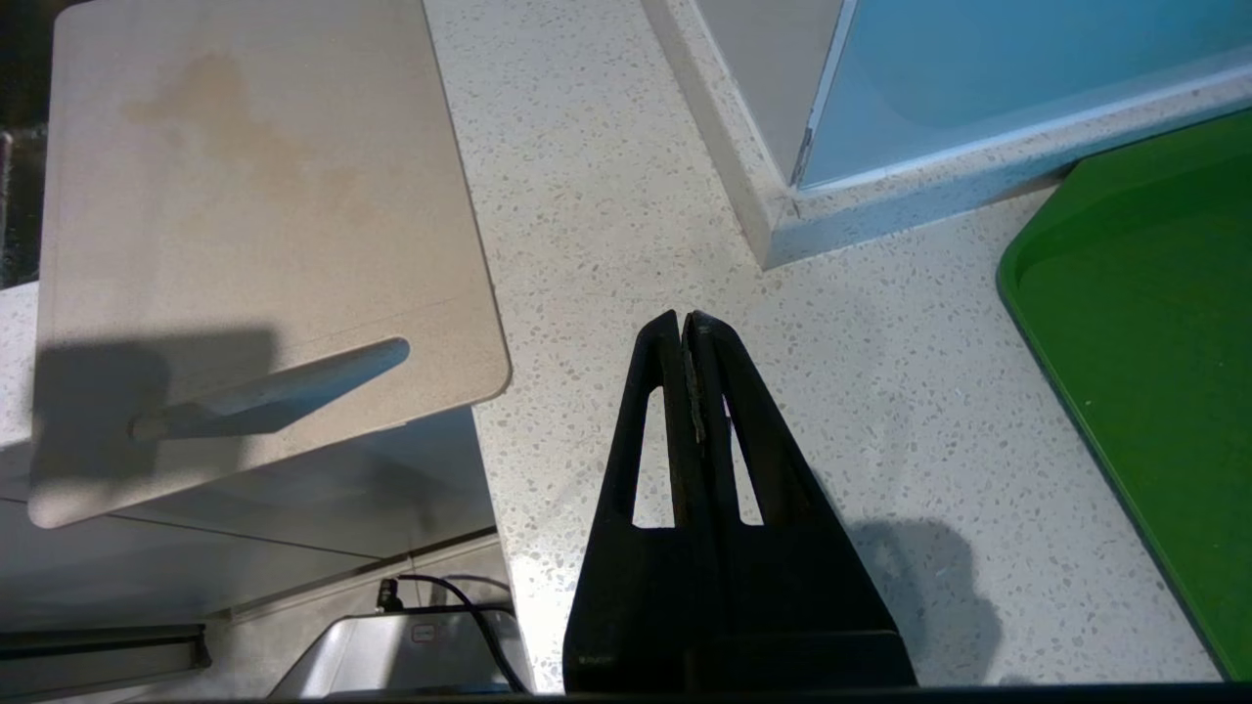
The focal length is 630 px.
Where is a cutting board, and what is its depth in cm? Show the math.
Pixel: (264, 225)
Endpoints: (40, 273), (463, 169)
Apparent size = sqrt((463 - 40)**2 + (273 - 169)**2) = 436 px
Actual size ~ 25.4 cm
Depth = focal length * actual size / apparent size = 630 * 25.4 / 436 = 36.7 cm
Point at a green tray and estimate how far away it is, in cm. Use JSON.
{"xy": [1144, 333], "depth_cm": 30.7}
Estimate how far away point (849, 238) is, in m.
0.33
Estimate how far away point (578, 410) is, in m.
0.32
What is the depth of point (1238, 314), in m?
0.31
